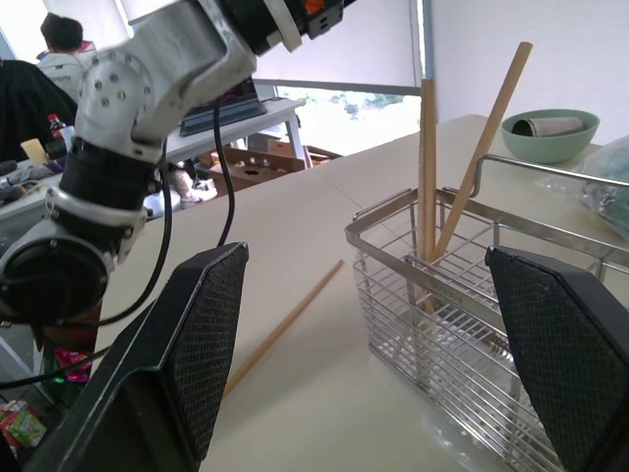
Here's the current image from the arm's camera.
Query: Depth reading at the spot at pixel (307, 385)?
Result: 34.6 centimetres
Query: Straight-line distance, the spot at pixel (408, 367) to the spot at pixel (92, 150)?
Result: 29.3 centimetres
Query: Range to the spot at pixel (80, 170)?
Result: 25.5 centimetres
Query: am i right that the spot at pixel (408, 367) is further from camera than the spot at pixel (364, 223)
Result: Yes
Query: What is the depth value of the spot at pixel (28, 311)?
Result: 25.0 centimetres
